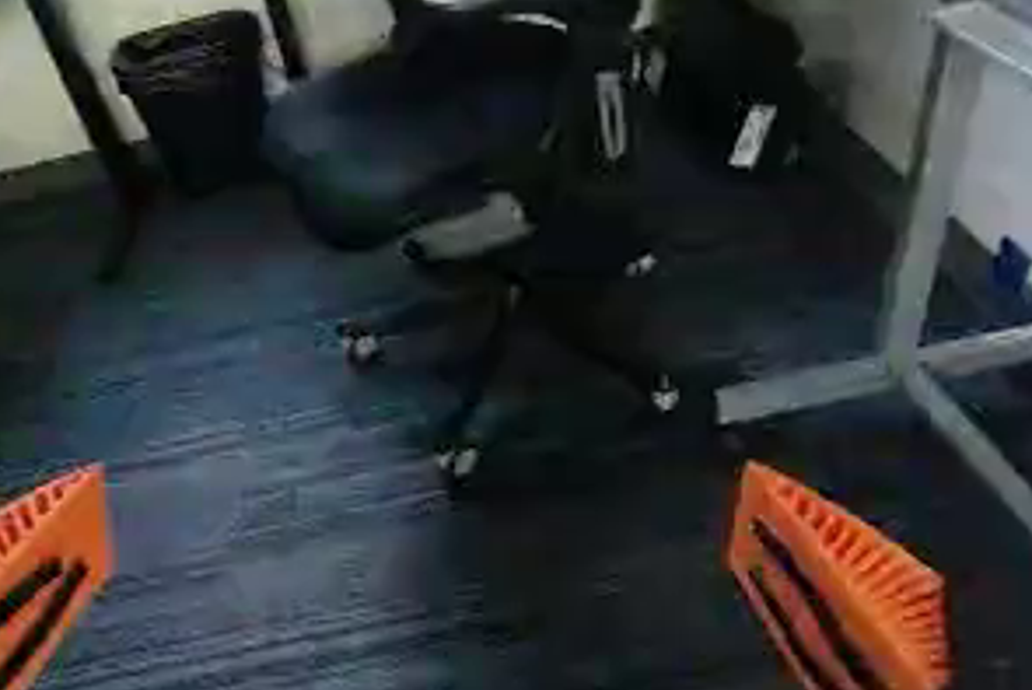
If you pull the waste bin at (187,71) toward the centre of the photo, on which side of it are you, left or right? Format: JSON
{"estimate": "right"}

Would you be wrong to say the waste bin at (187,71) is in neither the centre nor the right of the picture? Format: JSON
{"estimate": "no"}

